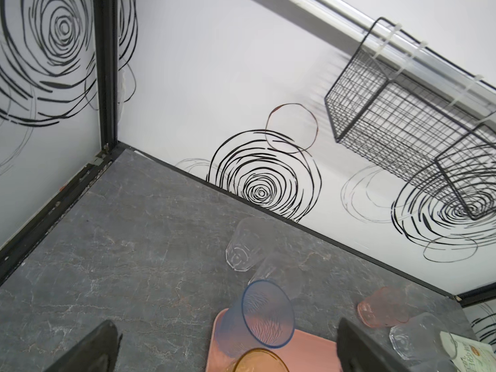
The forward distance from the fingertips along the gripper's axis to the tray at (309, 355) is 20 centimetres.
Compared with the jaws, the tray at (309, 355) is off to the right.
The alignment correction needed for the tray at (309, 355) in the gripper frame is 16 centimetres right and 36 centimetres down.
